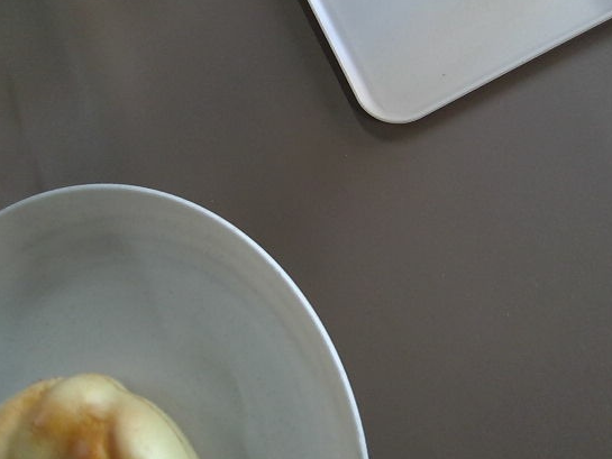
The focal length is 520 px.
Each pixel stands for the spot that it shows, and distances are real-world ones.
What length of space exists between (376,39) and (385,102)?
2.01 inches

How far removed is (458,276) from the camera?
0.35 metres

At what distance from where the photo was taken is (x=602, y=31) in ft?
1.13

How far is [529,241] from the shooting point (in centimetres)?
34.2

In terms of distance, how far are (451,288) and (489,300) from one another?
0.98 inches

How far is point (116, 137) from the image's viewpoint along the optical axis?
17.45 inches

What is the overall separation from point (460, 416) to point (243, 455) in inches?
7.74

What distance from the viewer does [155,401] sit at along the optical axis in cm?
20.0

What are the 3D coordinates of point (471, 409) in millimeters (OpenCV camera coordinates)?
(108, 117, 340)

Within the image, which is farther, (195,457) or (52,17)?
(52,17)

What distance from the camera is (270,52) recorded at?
0.41 meters

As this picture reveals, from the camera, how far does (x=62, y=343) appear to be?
0.21m

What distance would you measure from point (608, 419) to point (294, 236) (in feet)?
0.77

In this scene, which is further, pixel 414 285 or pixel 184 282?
pixel 414 285

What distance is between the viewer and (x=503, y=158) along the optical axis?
0.35 m

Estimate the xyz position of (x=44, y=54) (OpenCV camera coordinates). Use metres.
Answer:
(-0.239, -0.160, 0.476)

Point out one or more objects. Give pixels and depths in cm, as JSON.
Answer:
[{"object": "donut", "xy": [72, 435], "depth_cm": 17.5}]

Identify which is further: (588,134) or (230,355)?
(588,134)
